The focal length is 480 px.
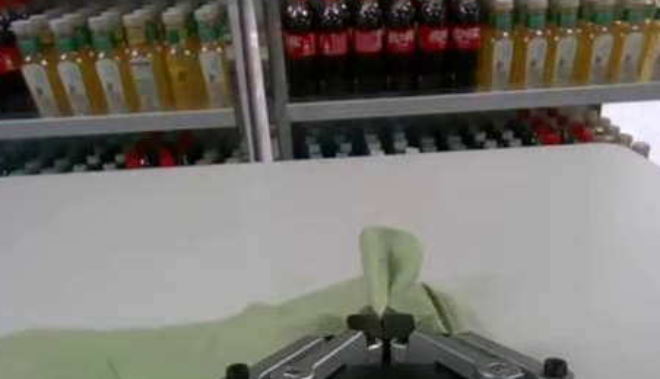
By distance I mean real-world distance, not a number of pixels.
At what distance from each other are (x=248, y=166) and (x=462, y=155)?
246mm

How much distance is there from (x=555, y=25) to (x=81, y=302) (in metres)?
1.050

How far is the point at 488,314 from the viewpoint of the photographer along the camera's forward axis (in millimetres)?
288

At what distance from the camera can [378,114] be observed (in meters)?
1.074

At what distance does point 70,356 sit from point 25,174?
3.618 feet

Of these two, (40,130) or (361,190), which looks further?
(40,130)

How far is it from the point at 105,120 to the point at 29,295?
2.637 ft

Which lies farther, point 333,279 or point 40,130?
point 40,130

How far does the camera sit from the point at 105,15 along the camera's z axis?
3.449ft

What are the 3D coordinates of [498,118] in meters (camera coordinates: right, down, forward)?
(0.473, -0.198, 1.311)

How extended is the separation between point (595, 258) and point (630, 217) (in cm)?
8.4

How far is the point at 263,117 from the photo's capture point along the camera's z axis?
3.163ft

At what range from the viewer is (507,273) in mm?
326

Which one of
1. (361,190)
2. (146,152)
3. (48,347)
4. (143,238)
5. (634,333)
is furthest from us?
(146,152)

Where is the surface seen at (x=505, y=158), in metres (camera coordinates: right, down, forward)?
(0.201, -0.036, 0.531)

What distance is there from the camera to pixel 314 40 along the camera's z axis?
1039 millimetres

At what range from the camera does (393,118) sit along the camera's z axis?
1.305 metres

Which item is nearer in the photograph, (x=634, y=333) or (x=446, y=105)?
(x=634, y=333)

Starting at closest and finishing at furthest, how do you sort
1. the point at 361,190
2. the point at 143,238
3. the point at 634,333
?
the point at 634,333 < the point at 143,238 < the point at 361,190

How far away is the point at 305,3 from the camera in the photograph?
3.324 ft

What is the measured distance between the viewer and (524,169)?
495 millimetres

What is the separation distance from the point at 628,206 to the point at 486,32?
726 millimetres

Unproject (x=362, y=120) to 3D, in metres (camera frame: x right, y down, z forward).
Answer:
(0.093, -0.188, 1.313)
